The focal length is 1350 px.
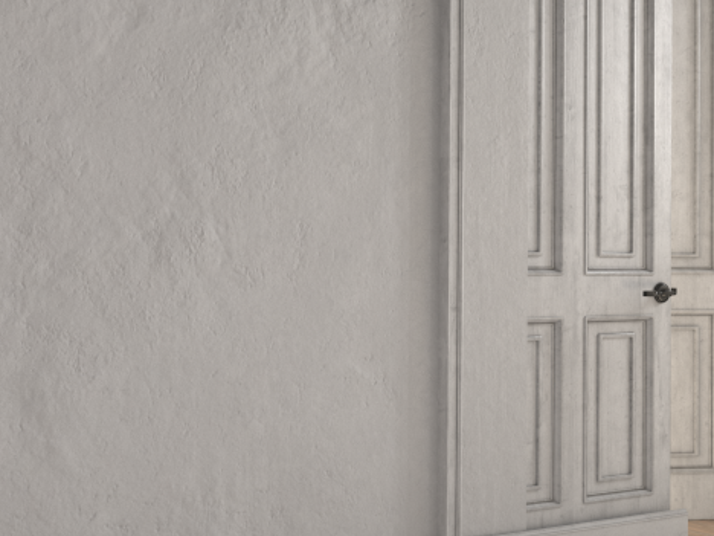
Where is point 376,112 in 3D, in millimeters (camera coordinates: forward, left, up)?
(4513, -64, 521)

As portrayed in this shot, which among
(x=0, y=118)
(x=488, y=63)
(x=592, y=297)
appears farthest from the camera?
(x=592, y=297)

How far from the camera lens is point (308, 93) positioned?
4356 millimetres

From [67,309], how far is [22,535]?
0.65m

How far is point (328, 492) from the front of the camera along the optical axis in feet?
14.5

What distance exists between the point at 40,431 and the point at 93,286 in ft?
1.44

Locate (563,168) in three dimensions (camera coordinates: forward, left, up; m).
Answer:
(5.03, -0.77, 0.37)

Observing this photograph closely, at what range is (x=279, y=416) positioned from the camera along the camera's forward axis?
14.1 feet

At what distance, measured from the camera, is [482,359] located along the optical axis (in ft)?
15.8

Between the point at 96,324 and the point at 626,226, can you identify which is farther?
the point at 626,226

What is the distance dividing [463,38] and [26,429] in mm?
2017

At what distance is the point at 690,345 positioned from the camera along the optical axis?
5.88 metres

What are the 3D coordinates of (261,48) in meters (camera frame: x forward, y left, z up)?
(4.25, 0.30, 0.69)

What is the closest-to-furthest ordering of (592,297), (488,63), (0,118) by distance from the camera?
(0,118)
(488,63)
(592,297)

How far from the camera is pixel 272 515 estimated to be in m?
4.30

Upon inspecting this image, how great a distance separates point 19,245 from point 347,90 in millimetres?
1240

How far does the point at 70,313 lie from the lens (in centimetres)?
389

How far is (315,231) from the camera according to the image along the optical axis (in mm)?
4379

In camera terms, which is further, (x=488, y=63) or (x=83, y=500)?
(x=488, y=63)

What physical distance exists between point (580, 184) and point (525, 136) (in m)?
0.34

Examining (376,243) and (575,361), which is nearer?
(376,243)

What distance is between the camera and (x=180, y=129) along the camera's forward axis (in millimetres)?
4089

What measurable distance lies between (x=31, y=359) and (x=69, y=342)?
0.40 ft
